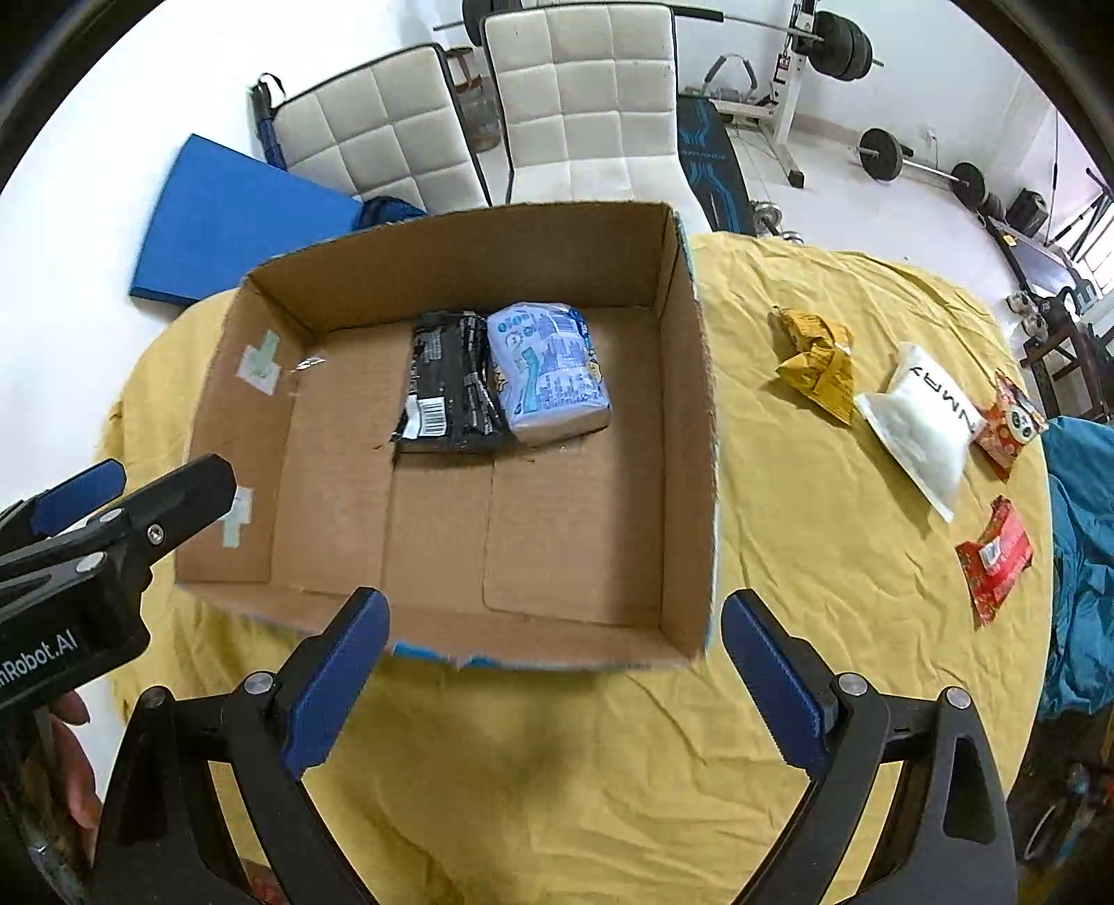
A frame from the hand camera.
Q1. In this image, would the black packet at <449, 383> be right or left of the yellow cloth at <800, 523>?
A1. left

Q2. The black packet at <449, 383> remains still. In the picture, must the yellow cloth at <800, 523> travel down or up to get to it?
A2. up

Q3. In image coordinates, must the crumpled yellow packet at <819, 363> move up or down to reach the yellow cloth at <800, 523>?
A3. down

Q4. The light blue pack stays where it is. Does the white pouch need to be moved left or right to reach it?
A4. left

Q5. is the light blue pack left or right of the crumpled yellow packet at <819, 363> in this picture?
A5. left

Q6. Image-space vertical direction of the light blue pack relative to the yellow cloth at <800, 523>: up or down?
A6. up

Q7. Does the light blue pack span less than 10 cm in width? Return a boolean.
A7. true

